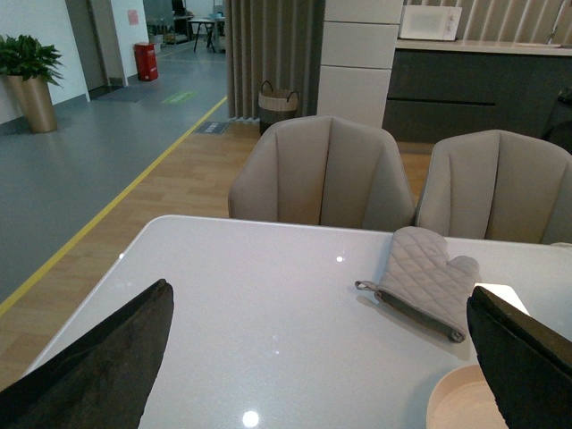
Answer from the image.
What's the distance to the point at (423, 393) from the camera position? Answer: 44.3 centimeters
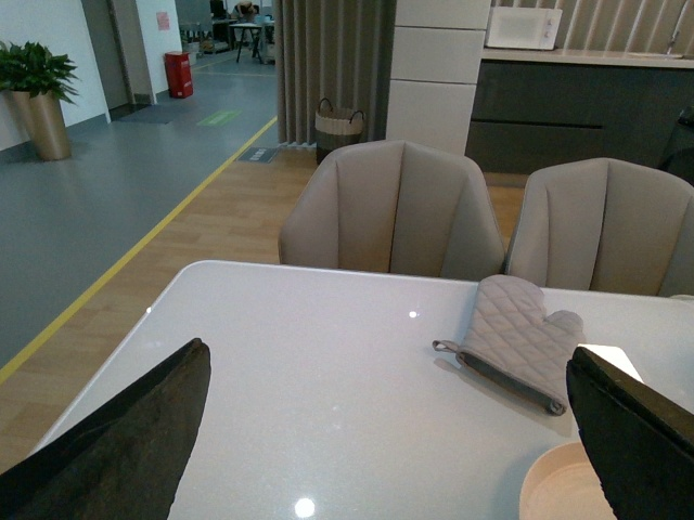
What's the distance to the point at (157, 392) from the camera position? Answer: 7.8 centimeters
